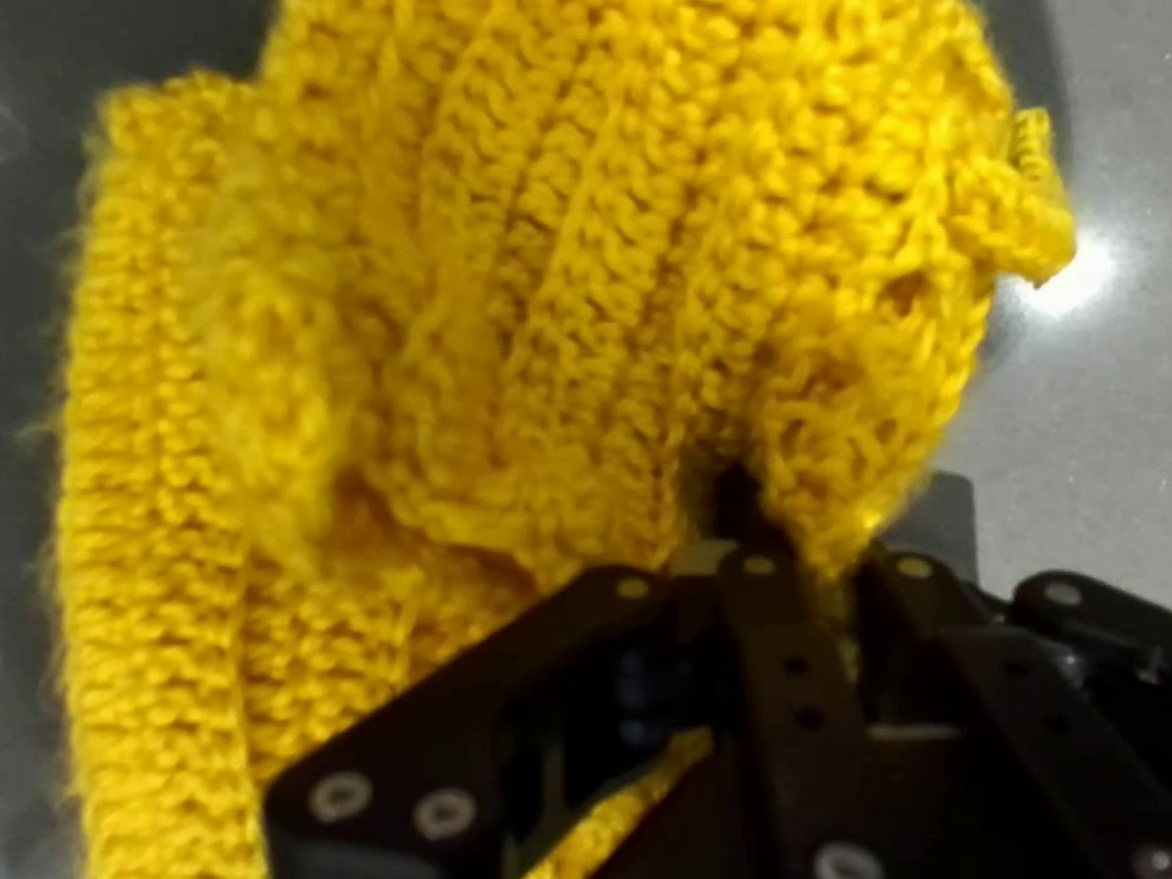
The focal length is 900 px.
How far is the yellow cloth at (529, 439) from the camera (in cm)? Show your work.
Physical size: about 14.6 cm
Endpoints: (64, 439), (936, 439)
Apparent size = 936 - 64 = 872 px
Depth = focal length * physical size / apparent size = 900 * 14.6 / 872 = 15.1 cm
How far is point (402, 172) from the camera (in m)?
0.148
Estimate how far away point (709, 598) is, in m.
0.127
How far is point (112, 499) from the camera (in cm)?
15.4
